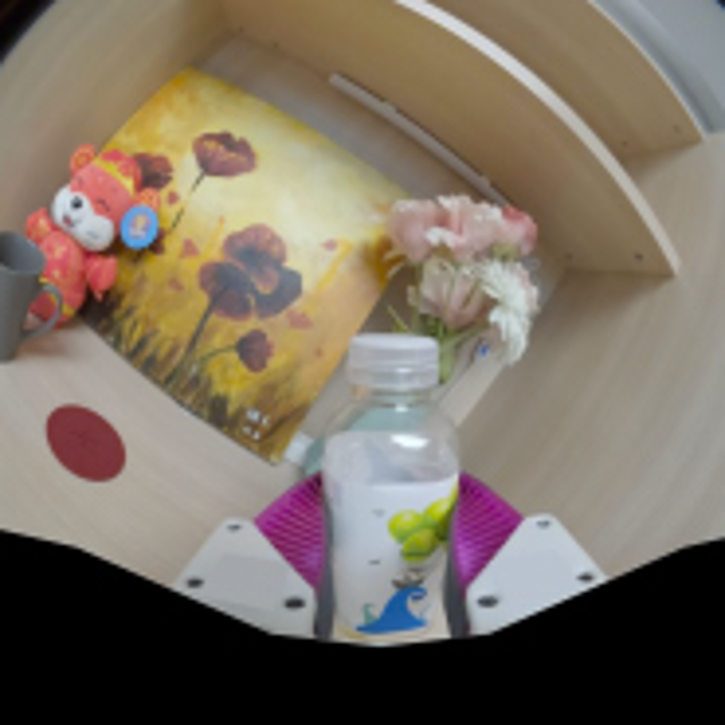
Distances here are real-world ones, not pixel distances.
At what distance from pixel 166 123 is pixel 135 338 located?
31.9 centimetres

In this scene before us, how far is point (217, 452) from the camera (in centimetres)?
37.5

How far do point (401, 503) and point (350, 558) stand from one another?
3.6cm

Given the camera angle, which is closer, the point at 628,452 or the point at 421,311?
the point at 628,452

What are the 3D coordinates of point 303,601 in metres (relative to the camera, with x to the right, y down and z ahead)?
(-0.016, 0.061, 0.070)

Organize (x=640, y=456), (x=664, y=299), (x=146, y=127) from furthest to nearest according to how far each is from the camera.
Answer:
(x=146, y=127), (x=664, y=299), (x=640, y=456)

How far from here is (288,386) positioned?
1.368ft

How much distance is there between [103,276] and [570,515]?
1.865ft

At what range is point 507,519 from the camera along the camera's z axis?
105 mm

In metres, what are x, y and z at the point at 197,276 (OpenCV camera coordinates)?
(-0.205, -0.103, 0.381)

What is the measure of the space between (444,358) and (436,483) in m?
0.268

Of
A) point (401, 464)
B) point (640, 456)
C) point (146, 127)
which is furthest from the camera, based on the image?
point (146, 127)

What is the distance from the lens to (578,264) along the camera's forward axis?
46.1 centimetres

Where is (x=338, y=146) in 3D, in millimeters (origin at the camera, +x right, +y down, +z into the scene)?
(-36, -295, 405)

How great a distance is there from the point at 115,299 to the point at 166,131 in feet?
0.833

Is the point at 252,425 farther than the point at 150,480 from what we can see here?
Yes

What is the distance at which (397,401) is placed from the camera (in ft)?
0.403

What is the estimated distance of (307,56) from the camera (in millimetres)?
357

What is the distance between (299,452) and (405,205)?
1.153ft

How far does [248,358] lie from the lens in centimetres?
40.4

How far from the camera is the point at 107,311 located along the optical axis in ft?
1.166

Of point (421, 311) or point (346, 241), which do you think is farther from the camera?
point (346, 241)

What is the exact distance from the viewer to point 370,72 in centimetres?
33.4
